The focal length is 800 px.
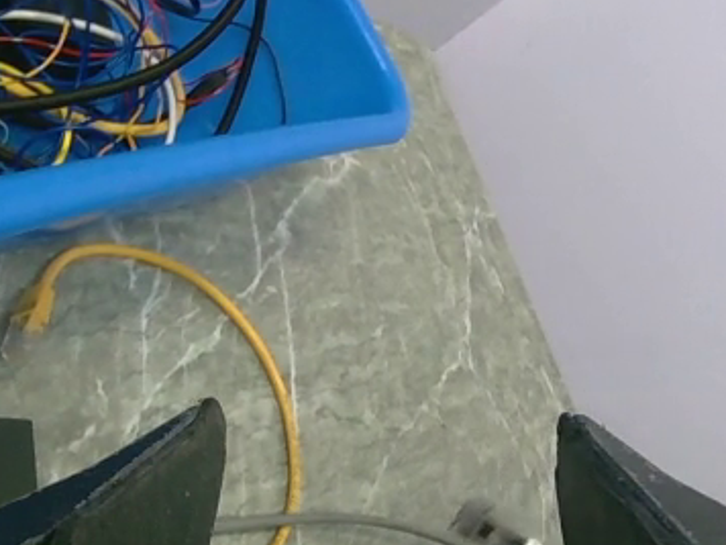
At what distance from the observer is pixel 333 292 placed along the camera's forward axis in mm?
568

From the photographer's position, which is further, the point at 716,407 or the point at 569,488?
the point at 716,407

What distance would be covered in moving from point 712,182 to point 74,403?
0.622 meters

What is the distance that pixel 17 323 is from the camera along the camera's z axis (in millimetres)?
355

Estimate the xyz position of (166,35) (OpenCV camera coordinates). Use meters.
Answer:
(-0.119, -0.142, 0.504)

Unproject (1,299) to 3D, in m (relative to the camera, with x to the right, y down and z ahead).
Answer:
(-0.162, 0.013, 0.369)

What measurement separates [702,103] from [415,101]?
0.284 metres

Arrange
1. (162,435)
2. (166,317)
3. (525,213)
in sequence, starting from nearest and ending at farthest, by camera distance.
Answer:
(162,435) → (166,317) → (525,213)

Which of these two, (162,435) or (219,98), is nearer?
(162,435)

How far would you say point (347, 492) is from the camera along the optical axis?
48.4 cm

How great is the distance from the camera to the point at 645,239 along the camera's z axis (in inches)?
31.09

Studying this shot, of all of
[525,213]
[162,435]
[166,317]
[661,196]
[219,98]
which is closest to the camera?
[162,435]

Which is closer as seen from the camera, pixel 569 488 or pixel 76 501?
pixel 76 501

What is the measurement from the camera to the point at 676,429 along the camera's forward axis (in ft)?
2.485

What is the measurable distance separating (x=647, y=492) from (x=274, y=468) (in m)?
0.369

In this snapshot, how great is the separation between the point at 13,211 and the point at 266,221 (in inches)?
12.23

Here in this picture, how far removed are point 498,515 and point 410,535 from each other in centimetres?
12.0

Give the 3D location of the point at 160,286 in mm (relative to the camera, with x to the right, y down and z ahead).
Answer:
(-111, 9, 447)

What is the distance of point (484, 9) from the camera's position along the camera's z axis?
35.79 inches

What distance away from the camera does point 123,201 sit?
279 mm

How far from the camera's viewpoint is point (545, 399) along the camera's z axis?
2.498 ft

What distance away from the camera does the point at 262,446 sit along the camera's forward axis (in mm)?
448

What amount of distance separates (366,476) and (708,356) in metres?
0.412
